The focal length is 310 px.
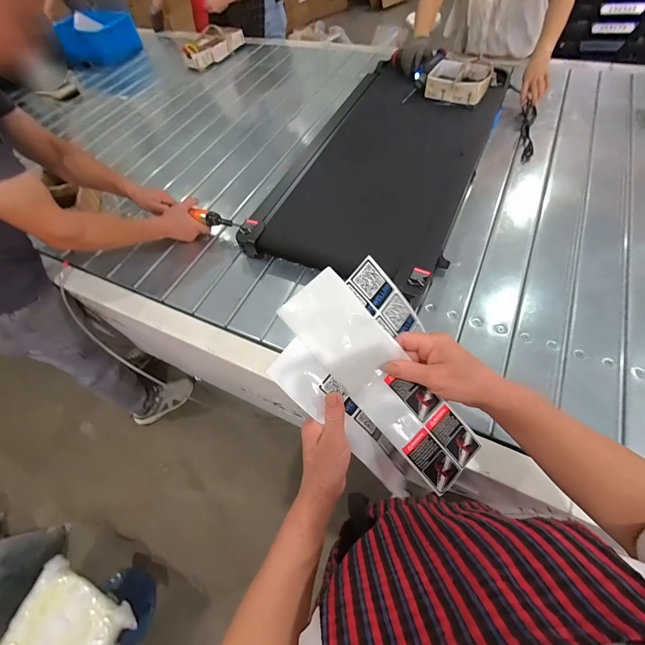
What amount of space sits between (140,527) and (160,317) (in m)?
1.005

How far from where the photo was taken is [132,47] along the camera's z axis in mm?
1884

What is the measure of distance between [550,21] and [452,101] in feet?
1.438

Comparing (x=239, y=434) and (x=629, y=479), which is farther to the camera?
(x=239, y=434)

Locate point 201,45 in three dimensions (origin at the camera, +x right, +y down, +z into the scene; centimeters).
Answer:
(-61.7, -141.3, 161.9)

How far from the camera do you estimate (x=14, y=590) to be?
1022mm

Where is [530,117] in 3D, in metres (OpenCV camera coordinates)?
(0.737, -0.722, 1.099)

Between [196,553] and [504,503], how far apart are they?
117.8 cm

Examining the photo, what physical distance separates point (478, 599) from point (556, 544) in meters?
0.073

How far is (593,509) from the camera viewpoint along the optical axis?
289 millimetres

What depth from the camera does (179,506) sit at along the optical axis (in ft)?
4.200

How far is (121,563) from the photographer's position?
1147 millimetres

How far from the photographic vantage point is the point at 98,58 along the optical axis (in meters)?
1.860

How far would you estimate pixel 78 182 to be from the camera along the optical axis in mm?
898

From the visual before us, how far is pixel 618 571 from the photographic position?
184mm

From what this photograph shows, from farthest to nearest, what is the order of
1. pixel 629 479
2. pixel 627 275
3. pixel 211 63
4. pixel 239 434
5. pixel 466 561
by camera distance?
pixel 211 63 > pixel 239 434 > pixel 627 275 > pixel 629 479 > pixel 466 561

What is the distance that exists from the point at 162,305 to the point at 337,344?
64.0cm

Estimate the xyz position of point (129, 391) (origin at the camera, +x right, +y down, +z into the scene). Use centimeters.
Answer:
(-73.0, 26.5, 117.2)

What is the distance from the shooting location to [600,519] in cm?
28.7

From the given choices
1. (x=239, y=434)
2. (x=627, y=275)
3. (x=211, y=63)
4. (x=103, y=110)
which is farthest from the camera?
(x=103, y=110)

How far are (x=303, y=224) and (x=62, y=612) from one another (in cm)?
122.4

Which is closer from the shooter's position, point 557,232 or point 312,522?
point 312,522
